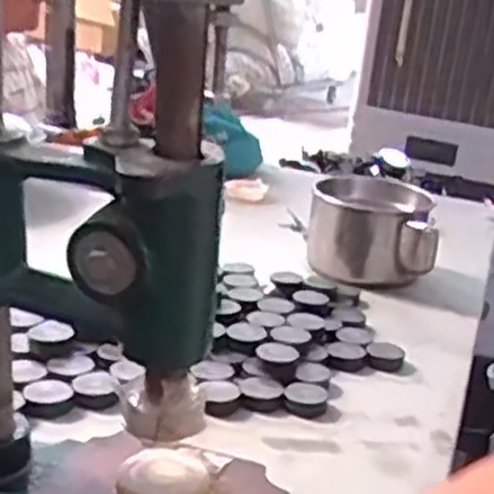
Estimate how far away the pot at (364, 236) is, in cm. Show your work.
Edges: (306, 231), (439, 231)
Actual size ≈ 14.5 cm
Size in pixels = 439 - 306 = 133 px
Focal length ≈ 830 px
Distance from the camera = focal length * actual size / size in pixels = 830 * 14.5 / 133 = 90.5 cm
